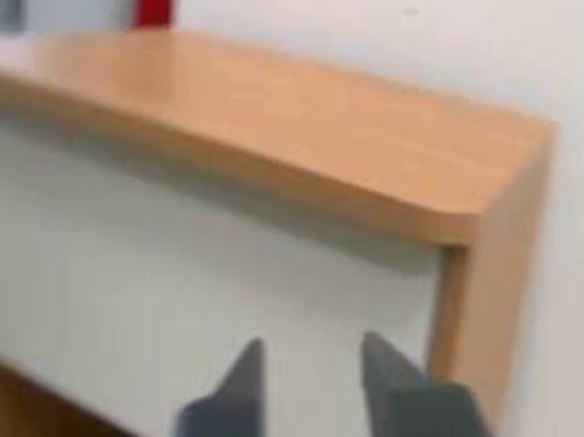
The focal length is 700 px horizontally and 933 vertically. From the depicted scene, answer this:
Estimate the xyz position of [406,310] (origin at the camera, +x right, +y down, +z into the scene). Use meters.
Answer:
(0.061, 0.038, 0.378)

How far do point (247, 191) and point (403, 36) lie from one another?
1.269 feet

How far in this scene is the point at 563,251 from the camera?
0.694m

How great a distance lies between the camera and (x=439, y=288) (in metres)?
0.371

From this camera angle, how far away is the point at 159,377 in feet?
1.500

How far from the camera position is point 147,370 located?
1.511 ft

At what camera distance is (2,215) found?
0.493 m

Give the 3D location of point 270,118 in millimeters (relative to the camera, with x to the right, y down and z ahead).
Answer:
(-15, -46, 447)

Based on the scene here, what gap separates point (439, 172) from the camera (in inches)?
16.16

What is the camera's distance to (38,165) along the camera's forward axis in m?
0.469

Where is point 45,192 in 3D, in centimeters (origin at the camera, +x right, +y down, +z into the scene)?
(-16.8, -1.3, 47.1)

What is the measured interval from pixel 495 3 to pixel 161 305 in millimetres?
424

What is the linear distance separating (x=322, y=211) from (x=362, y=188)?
1.47 inches

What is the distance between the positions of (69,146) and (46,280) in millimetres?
81

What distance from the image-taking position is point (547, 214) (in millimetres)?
697

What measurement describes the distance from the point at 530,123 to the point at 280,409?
1.121 ft

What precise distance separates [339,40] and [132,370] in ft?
1.323

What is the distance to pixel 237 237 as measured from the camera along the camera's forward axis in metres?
0.412
